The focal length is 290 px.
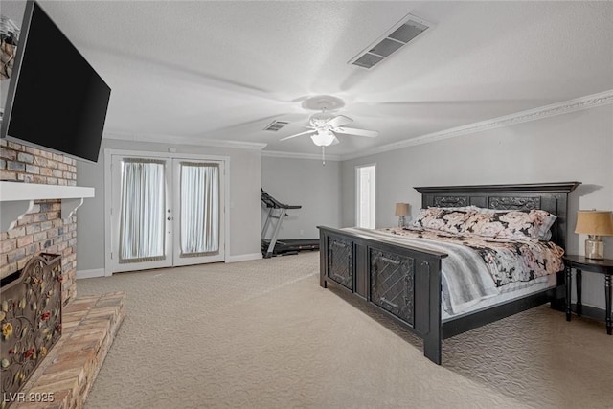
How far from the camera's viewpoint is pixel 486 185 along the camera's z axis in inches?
165

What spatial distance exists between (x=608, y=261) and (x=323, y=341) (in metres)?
3.01

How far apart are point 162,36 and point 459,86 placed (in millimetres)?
2611

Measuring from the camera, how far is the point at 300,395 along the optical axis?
195cm

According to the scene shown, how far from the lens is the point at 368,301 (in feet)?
10.4

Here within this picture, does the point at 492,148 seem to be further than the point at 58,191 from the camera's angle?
Yes

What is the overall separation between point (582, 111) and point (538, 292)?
2.11m

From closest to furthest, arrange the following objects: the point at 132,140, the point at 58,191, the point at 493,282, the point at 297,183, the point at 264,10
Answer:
the point at 264,10, the point at 58,191, the point at 493,282, the point at 132,140, the point at 297,183

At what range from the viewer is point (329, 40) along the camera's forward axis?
1.98 m

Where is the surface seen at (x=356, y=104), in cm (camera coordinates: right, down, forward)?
(58, -115, 334)

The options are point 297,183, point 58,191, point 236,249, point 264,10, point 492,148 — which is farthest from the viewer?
point 297,183

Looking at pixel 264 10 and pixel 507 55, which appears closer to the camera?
pixel 264 10

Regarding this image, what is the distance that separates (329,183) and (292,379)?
235 inches

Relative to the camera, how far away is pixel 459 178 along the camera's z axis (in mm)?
4699

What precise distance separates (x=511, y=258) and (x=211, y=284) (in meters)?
3.85

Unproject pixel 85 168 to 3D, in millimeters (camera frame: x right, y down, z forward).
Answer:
(-3578, -590, 4684)

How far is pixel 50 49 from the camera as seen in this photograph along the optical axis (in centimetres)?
156

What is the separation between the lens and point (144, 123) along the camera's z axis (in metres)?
4.21

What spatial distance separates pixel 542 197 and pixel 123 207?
6.19m

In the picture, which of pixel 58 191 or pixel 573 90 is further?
pixel 573 90

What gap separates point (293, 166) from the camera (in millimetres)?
7301

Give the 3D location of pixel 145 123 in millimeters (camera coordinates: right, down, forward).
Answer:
(-2352, -1186, 4211)

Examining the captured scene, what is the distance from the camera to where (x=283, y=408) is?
1830 mm
